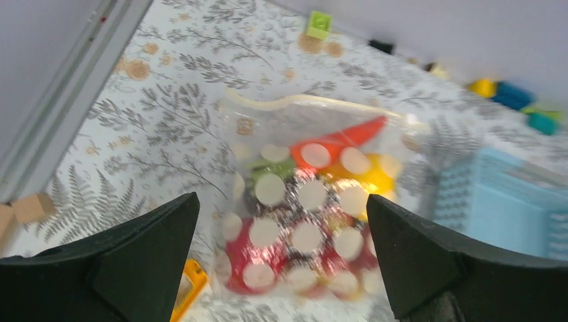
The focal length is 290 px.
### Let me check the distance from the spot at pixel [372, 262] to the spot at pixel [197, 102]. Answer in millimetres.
approx. 300 mm

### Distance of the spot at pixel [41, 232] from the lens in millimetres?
approx. 333 mm

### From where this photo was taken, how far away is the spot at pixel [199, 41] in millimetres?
approx. 420 mm

